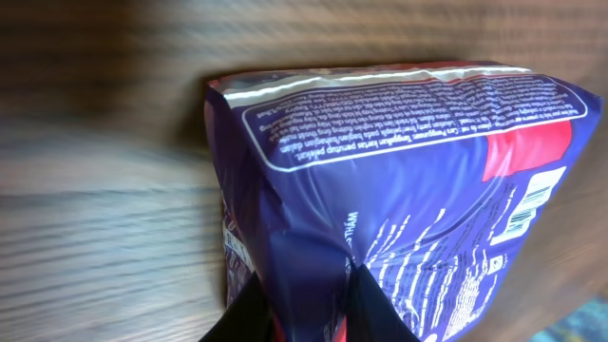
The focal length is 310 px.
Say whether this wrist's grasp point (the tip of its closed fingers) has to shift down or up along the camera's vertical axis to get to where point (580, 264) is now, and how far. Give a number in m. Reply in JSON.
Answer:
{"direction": "down", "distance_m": 0.104}

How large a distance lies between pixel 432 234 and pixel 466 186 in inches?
0.70

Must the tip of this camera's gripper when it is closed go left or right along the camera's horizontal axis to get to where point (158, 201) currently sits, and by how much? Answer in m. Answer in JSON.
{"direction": "left", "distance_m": 0.049}

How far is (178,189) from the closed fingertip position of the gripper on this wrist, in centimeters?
5.2

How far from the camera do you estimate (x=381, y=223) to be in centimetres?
7.8

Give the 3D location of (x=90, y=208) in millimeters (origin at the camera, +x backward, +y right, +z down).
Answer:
(-96, -67, 11)

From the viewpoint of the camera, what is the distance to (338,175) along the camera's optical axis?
0.070 metres

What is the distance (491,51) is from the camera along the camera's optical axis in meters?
0.143

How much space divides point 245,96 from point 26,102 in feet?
0.178

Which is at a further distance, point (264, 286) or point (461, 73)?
point (461, 73)

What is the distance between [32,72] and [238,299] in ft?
0.243

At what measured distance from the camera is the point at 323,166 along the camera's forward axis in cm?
6.9

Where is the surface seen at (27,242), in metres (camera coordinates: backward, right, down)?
(-0.092, -0.084, 0.021)

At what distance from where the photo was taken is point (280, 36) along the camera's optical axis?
9.6cm

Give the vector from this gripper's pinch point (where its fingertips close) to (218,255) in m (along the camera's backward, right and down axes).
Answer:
(-0.033, -0.035, 0.001)

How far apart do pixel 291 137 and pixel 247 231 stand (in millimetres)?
25

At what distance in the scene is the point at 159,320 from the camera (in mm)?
131

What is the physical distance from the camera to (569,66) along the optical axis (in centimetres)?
17.9

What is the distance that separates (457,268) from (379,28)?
0.093 metres

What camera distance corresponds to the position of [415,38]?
0.393 feet

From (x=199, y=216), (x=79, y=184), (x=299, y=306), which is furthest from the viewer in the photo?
(x=199, y=216)

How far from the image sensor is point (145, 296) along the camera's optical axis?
0.122 m

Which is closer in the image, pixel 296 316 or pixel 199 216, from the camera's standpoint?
pixel 296 316

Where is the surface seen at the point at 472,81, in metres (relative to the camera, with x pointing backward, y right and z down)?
(-0.100, 0.055, -0.030)

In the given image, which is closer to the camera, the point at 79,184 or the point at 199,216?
the point at 79,184

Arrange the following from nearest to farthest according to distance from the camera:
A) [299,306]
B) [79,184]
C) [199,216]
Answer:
1. [299,306]
2. [79,184]
3. [199,216]

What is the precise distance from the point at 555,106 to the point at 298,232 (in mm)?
92
